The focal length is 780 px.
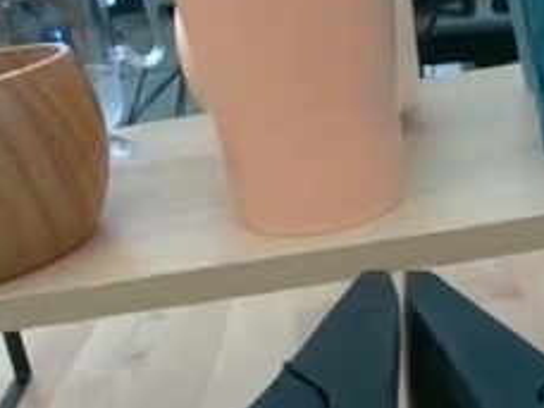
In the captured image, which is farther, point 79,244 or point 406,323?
point 79,244

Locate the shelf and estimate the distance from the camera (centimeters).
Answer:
[516, 206], 23.9 centimeters

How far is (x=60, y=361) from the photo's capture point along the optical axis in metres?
0.49

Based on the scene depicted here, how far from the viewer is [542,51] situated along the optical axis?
24.9 centimetres

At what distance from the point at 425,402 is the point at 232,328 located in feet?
1.33

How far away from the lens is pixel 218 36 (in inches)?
9.01

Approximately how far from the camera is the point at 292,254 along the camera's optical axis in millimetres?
240

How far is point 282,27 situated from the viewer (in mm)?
220

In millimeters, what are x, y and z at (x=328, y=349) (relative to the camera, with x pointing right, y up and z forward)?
(6, -15, 79)

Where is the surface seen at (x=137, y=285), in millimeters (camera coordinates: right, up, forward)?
(-41, -25, 245)

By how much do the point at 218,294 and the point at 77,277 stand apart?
4.6cm

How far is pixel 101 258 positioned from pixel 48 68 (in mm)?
65

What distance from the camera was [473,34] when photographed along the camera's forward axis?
1.09 metres

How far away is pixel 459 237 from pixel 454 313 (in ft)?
0.49

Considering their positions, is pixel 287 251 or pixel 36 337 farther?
pixel 36 337

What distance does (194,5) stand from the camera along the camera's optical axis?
230 mm

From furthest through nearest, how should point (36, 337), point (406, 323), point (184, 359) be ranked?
point (36, 337)
point (184, 359)
point (406, 323)

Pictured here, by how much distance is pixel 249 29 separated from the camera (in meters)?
0.22
